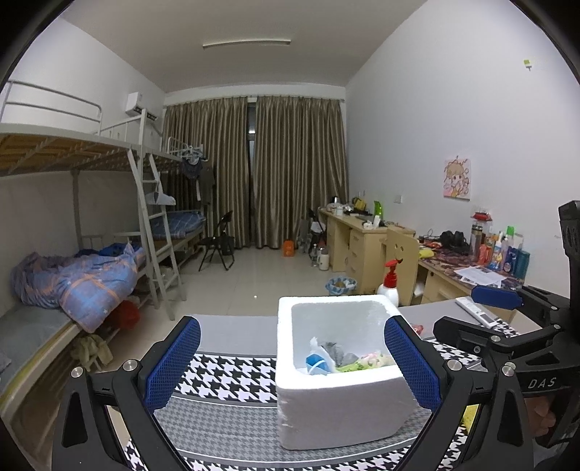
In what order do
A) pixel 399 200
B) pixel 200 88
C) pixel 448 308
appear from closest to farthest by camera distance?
pixel 448 308
pixel 399 200
pixel 200 88

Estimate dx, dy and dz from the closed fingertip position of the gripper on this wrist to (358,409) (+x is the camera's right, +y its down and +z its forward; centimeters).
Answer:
(7.1, 13.3, 5.6)

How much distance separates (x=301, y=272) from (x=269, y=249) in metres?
1.170

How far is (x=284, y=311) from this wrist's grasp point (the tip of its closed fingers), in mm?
179

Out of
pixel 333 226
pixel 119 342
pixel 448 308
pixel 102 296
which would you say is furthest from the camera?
pixel 333 226

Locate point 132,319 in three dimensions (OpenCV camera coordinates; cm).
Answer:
(-125.7, 53.1, 137.9)

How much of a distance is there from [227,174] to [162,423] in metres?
3.806

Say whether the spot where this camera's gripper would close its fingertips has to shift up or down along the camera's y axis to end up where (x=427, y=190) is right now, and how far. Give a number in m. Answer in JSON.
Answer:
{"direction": "up", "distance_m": 0.591}

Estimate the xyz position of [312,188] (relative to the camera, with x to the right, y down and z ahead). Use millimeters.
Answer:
(360, -1115, 3781)

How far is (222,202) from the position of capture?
3.674 meters

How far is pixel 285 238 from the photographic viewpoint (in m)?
3.972

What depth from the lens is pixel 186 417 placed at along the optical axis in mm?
254

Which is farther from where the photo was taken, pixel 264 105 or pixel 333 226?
pixel 264 105

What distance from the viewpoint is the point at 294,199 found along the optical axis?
381.0 cm

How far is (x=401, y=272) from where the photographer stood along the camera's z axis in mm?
1231

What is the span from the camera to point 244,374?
372mm

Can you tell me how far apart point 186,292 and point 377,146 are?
2931 millimetres

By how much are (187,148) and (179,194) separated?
1.043 metres

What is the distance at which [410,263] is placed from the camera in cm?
113.6

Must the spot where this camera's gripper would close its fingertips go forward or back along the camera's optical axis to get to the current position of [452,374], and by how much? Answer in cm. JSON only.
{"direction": "back", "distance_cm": 7.3}

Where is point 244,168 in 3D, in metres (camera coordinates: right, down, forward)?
(-0.820, -1.432, 3.586)

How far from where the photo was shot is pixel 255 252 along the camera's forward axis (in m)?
3.711

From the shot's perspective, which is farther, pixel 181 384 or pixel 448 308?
pixel 448 308

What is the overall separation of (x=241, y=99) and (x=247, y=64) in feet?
2.436

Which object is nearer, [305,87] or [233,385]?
[233,385]

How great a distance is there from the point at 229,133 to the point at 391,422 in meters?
4.081

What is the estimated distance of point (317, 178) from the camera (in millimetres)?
3747
